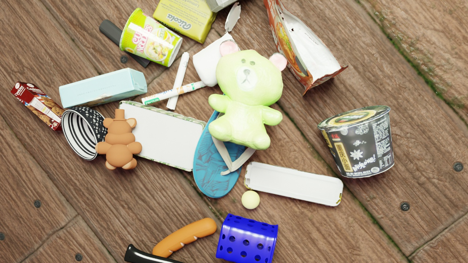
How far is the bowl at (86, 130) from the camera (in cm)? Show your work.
Edge pixels: (86, 106), (86, 160)
Real span parallel to the image plane: about 12.1 cm
Apparent span = 160 - 106 = 54 px
Focal length: about 340 px
Depth = focal length * real span / apparent span = 340 * 12.1 / 54 = 76.2 cm
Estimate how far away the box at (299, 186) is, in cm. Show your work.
Edge pixels: (245, 173), (342, 193)
Real span parallel to the image plane: about 21.4 cm
Apparent span = sqrt((342 - 245)^2 + (193 - 173)^2) = 99 px
Depth = focal length * real span / apparent span = 340 * 21.4 / 99 = 73.5 cm
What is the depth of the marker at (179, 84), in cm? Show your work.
Edge pixels: (186, 51), (170, 109)
Real span parallel to the image plane: about 13.6 cm
Apparent span = sqrt((186 - 170)^2 + (109 - 51)^2) = 60 px
Depth = focal length * real span / apparent span = 340 * 13.6 / 60 = 77.1 cm
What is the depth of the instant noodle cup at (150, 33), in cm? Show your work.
Edge pixels: (124, 26), (178, 51)
Real span parallel to the image plane: about 12.8 cm
Apparent span = sqrt((178 - 124)^2 + (51 - 26)^2) = 60 px
Depth = focal length * real span / apparent span = 340 * 12.8 / 60 = 72.5 cm
